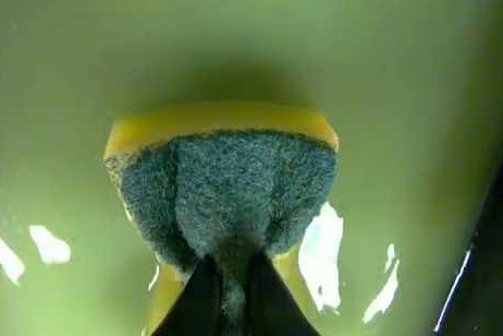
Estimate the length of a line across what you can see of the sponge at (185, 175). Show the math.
Physical size ≈ 5.8 cm
Edge pixels: (111, 132), (298, 241)
Size in pixels = sqrt((298 - 111)^2 + (241 - 132)^2) = 216 px
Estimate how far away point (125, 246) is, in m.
0.111
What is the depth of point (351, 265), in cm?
11.4
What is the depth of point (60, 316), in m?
0.119
